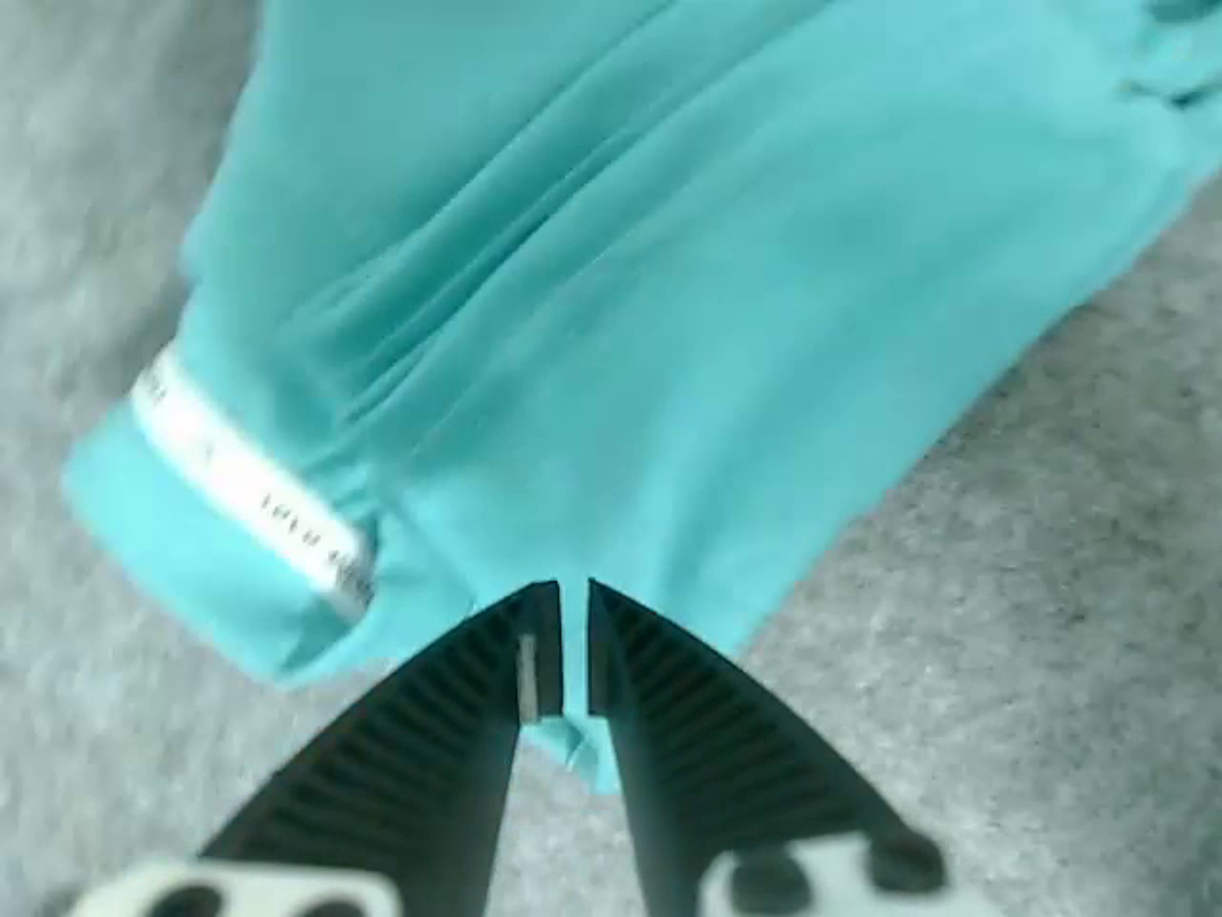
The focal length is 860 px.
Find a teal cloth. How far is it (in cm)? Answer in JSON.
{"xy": [726, 287], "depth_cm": 13.7}
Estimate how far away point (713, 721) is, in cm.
10.0
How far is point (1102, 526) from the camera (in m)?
0.165
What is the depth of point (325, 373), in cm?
13.2
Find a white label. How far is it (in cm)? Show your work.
Location: (251, 488)
Edges: (140, 374), (369, 599)
Span in the image = sqrt((369 - 140)^2 + (599 - 374)^2) = 321 px
True span ≈ 5.0 cm
Depth = focal length * true span / span in the image = 860 * 5.0 / 321 = 13.4 cm
